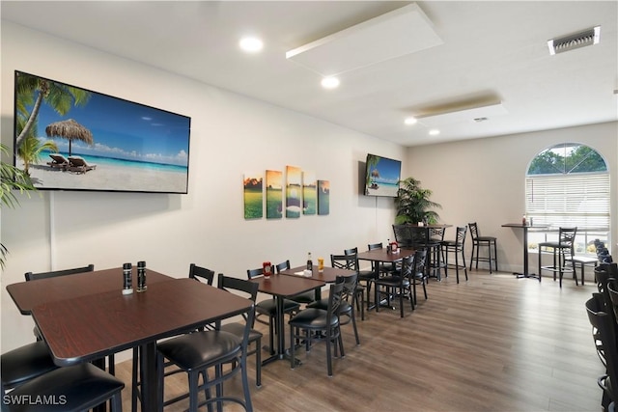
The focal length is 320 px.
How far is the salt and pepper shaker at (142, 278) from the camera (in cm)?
205.3
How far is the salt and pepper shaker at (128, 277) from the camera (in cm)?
200.6
